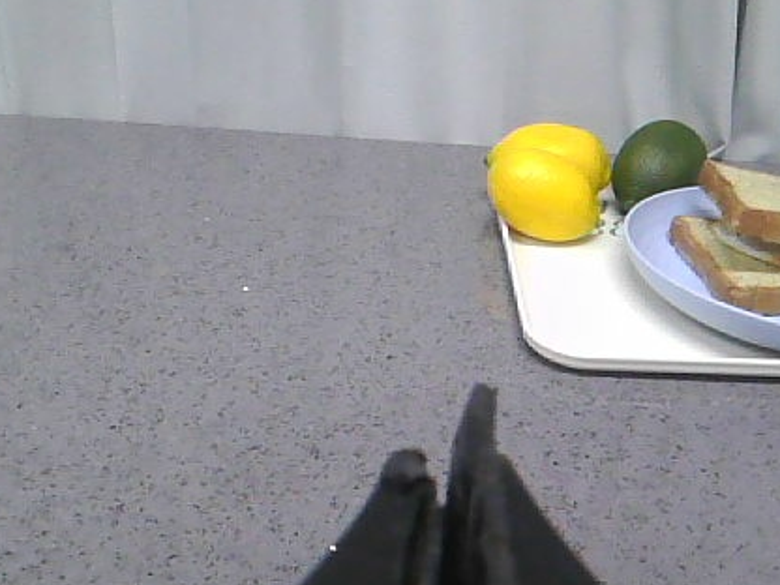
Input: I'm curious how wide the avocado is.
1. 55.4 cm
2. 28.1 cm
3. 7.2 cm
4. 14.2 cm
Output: 3. 7.2 cm
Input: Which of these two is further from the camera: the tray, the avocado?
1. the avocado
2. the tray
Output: 1. the avocado
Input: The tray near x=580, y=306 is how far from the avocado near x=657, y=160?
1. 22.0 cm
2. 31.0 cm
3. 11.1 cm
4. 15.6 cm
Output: 4. 15.6 cm
